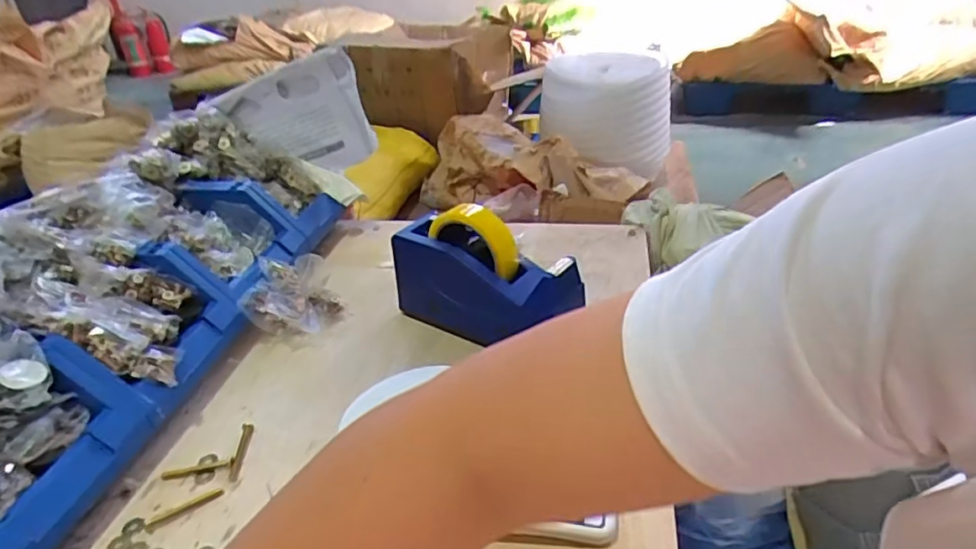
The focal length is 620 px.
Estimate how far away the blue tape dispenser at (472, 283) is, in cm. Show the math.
Edges: (395, 279), (582, 280)
True span ≈ 19.1 cm
Span in pixels = √((582 − 395)² + (280 − 279)²) = 187 px
Depth = focal length × true span ÷ span in pixels = 620 × 19.1 ÷ 187 = 63.3 cm
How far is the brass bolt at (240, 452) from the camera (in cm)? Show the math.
Edges: (250, 423), (229, 482)
True span ≈ 5.3 cm
Span in pixels = √((250 − 229)² + (482 − 423)²) = 63 px
Depth = focal length × true span ÷ span in pixels = 620 × 5.3 ÷ 63 = 52.2 cm
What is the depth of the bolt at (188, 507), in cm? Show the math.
Edges: (144, 528), (223, 488)
True span ≈ 6.8 cm
Span in pixels = √((223 − 144)² + (528 − 488)²) = 89 px
Depth = focal length × true span ÷ span in pixels = 620 × 6.8 ÷ 89 = 47.4 cm
